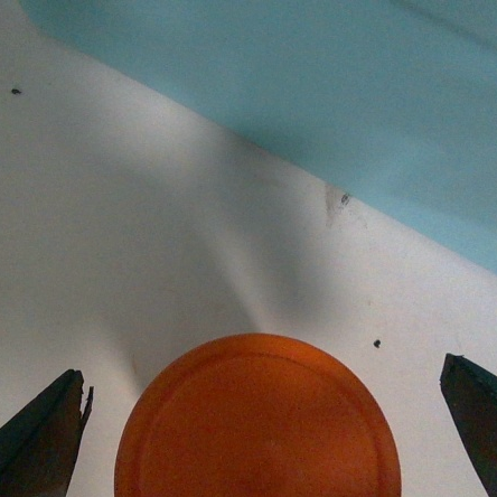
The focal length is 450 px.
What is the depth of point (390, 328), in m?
0.159
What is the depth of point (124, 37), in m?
0.149
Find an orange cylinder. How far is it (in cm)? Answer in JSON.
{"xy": [259, 443], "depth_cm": 7.4}
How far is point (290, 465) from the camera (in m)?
0.073
